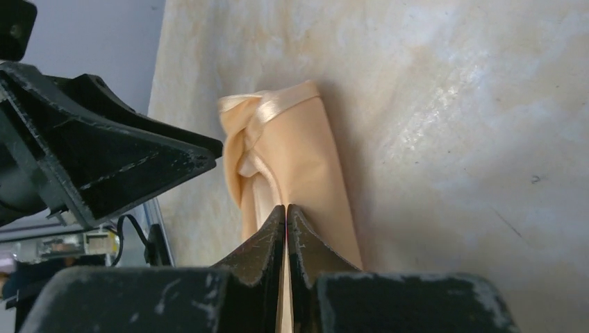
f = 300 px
- estimated 3D distance, the spot at (552, 312) to the spot at (462, 150): 5.3 cm.
- range the spot at (267, 199) to the spot at (430, 160): 9.2 cm.
- the spot at (452, 251) depth from viewpoint: 10.7 cm.
- depth of the spot at (462, 150): 10.3 cm.
- distance from camera to the spot at (267, 199): 17.3 cm.
- range to the spot at (342, 248): 13.5 cm.
- distance from camera to the spot at (350, 171): 14.4 cm.
